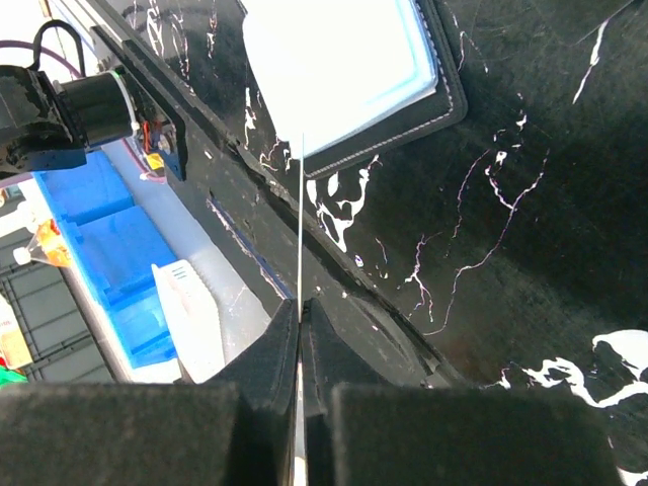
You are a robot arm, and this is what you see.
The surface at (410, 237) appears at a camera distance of 192 millimeters.
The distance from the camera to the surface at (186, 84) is 319 millimeters.
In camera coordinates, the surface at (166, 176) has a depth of 467 millimeters.
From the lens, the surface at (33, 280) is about 2375 millimeters away.
